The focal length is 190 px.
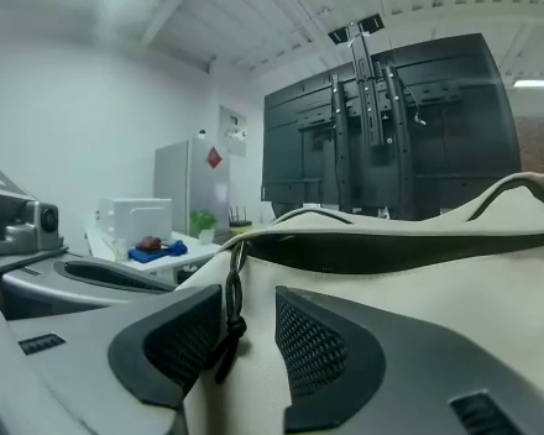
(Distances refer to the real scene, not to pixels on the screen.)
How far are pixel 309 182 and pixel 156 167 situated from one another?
156.0 centimetres

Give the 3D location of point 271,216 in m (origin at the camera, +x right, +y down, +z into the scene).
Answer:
(-0.009, -0.008, 3.130)

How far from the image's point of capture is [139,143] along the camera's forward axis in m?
1.56

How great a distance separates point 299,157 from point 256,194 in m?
1.87

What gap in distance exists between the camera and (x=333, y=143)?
2.654ft

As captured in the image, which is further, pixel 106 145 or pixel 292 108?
pixel 106 145

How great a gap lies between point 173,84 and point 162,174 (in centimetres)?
123.5

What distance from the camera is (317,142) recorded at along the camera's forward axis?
0.88m

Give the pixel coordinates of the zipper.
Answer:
[409,247]

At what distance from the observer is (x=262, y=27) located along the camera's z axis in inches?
63.02

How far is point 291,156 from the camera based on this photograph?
1004 millimetres

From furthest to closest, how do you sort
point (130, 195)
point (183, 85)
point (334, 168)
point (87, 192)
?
1. point (183, 85)
2. point (130, 195)
3. point (87, 192)
4. point (334, 168)

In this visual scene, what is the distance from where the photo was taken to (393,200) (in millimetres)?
660

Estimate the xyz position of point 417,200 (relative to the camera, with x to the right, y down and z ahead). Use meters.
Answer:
(0.524, -0.046, 0.602)

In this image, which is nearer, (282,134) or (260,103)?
(282,134)

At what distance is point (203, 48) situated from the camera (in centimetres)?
182.2

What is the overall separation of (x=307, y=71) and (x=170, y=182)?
2747 millimetres

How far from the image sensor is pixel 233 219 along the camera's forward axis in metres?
2.40
